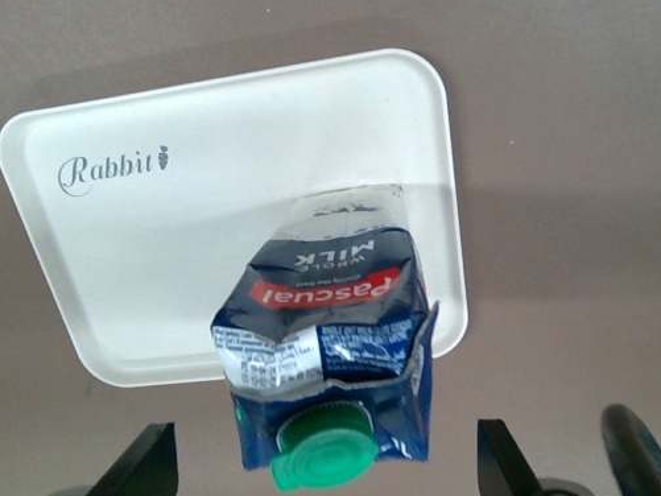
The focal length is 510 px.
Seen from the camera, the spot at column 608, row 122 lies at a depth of 30.7 cm.
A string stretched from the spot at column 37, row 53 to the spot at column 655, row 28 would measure 37.4 cm.
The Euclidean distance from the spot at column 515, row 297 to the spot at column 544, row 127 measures 12.1 cm.
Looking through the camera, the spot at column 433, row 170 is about 32.3 cm away.
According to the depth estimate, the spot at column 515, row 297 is 36.0 cm from the camera.
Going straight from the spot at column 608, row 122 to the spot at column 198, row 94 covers 25.6 cm.
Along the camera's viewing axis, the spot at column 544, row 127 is 31.3 cm out.
